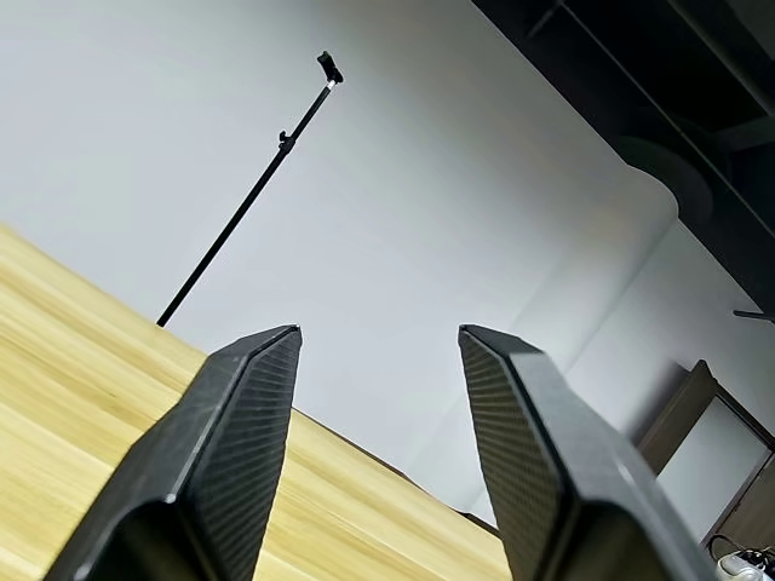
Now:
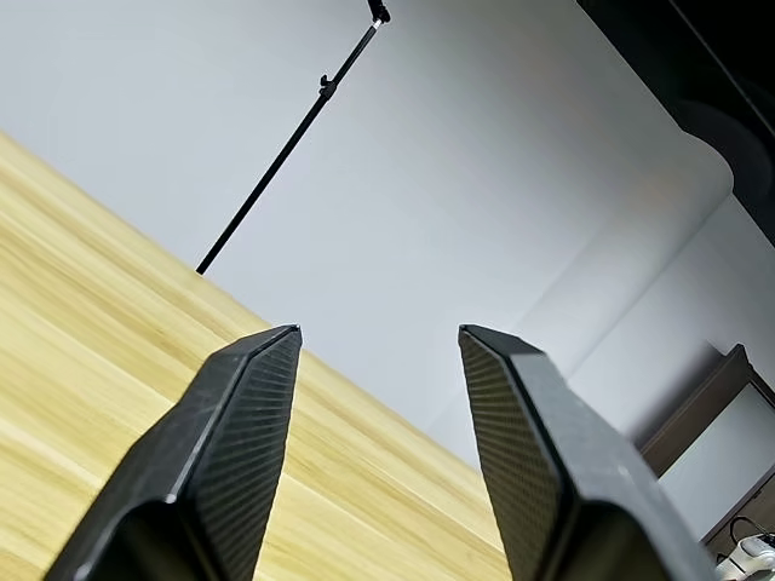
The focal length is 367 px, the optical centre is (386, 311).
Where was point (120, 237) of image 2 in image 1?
[74, 295]
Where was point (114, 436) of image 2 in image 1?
[54, 517]
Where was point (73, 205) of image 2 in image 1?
[25, 265]
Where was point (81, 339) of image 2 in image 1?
[24, 411]
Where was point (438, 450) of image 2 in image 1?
[415, 494]
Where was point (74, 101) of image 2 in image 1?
[35, 155]
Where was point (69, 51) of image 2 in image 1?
[30, 107]
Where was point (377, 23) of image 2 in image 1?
[331, 84]
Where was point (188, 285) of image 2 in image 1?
[147, 339]
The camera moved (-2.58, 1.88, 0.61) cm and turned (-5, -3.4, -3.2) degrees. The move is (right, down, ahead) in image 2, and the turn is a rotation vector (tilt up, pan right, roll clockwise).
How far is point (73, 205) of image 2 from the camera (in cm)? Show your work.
Same point in image 1: (25, 265)
Lens distortion: small
Without the rotation = (25, 265) rotated by (5, 3.4, 3.2) degrees = (64, 217)
Disparity in y = 217 − 205 = 12 px
Pixels from centre = 217 − 311 = -94 px
Depth = (focal length × move down − pixels from centre × move ahead) ÷ disparity = (367 × 1.88 − (-94) × 0.61) ÷ 12 = (689.96 − (-57.34)) ÷ 12 = 747.3 ÷ 12 = 62.3 cm
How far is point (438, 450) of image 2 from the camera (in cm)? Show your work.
Same point in image 1: (415, 494)
Lens distortion: small
Without the rotation = (415, 494) rotated by (5, 3.4, 3.2) degrees = (426, 458)
Disparity in x = 426 − 438 = -12 px
Pixels from centre = 426 − 386 = 40 px
Depth = (focal length × move right − pixels from centre × move ahead) ÷ disparity = (367 × (-2.58) − 40 × 0.61) ÷ (-12) = (-946.86 − 24.4) ÷ (-12) = -971.26 ÷ (-12) = 80.9 cm
